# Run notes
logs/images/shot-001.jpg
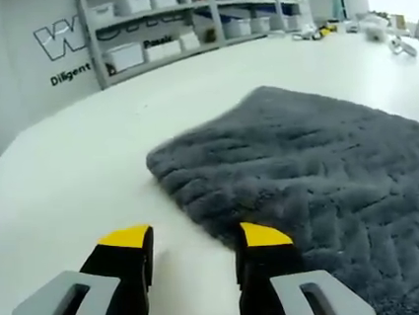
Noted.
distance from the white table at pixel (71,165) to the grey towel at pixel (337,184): 33.5 centimeters.
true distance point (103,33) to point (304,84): 259.2 centimeters.
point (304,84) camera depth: 34.7 centimeters.
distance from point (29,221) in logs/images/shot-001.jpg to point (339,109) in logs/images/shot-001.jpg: 36.3 centimeters.
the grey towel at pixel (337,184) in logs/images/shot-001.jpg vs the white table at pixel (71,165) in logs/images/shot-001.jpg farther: The white table.
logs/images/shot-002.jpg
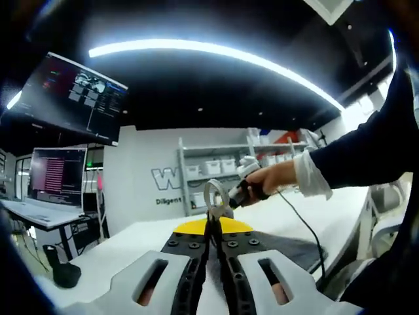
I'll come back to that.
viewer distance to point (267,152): 373.8 centimeters.
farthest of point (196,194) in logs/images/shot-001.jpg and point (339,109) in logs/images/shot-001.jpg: Point (339,109) in logs/images/shot-001.jpg.
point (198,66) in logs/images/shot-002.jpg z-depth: 190.1 centimeters.
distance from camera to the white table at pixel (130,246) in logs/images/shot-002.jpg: 38.1 centimeters.
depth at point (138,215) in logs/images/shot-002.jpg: 220.5 centimeters.
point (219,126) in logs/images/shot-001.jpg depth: 19.7 centimeters.
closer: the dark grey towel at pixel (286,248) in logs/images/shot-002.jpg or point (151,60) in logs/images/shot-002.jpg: The dark grey towel at pixel (286,248) in logs/images/shot-002.jpg.
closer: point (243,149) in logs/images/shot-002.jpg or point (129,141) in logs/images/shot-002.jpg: Point (129,141) in logs/images/shot-002.jpg.
